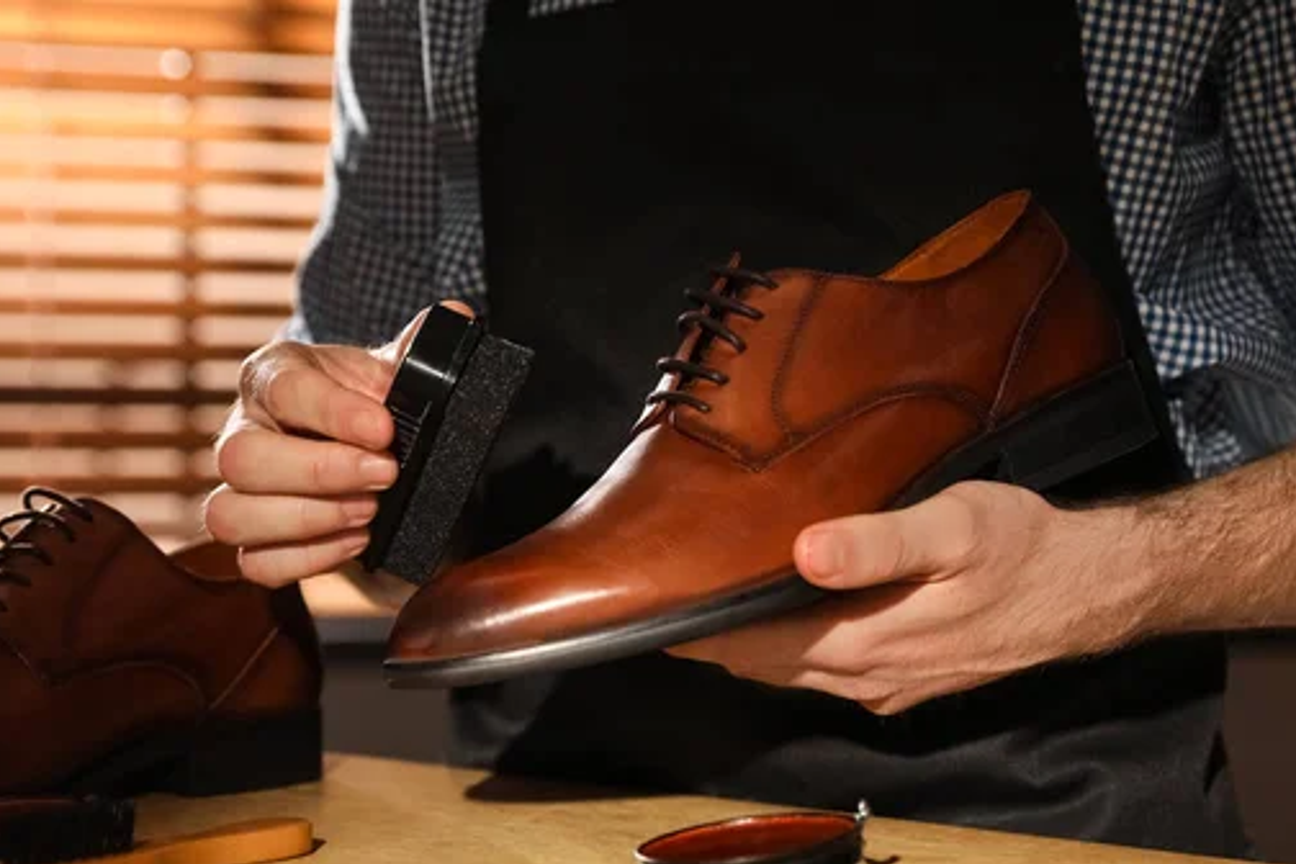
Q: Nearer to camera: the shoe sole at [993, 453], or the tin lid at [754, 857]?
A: tin lid
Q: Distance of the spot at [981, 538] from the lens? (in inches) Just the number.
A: 36.4
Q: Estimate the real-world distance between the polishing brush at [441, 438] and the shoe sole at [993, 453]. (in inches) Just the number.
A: 8.1
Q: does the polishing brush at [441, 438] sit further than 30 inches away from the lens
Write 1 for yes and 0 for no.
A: 1
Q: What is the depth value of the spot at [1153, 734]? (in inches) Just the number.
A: 42.6
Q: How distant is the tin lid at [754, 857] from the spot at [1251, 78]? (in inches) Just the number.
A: 17.2
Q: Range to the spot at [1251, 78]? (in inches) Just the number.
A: 43.5
